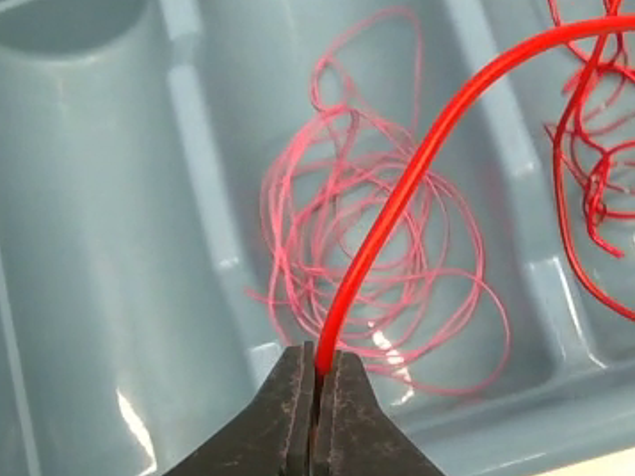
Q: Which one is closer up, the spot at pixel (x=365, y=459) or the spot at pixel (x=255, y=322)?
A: the spot at pixel (x=365, y=459)
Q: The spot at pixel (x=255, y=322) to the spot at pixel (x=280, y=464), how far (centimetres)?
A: roughly 20.2 centimetres
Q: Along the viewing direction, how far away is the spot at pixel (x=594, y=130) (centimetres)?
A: roughly 33.2 centimetres
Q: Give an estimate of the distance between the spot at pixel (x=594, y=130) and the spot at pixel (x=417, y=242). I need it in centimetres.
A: roughly 10.2 centimetres
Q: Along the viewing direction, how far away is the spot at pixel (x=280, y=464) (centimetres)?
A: roughly 8.4 centimetres
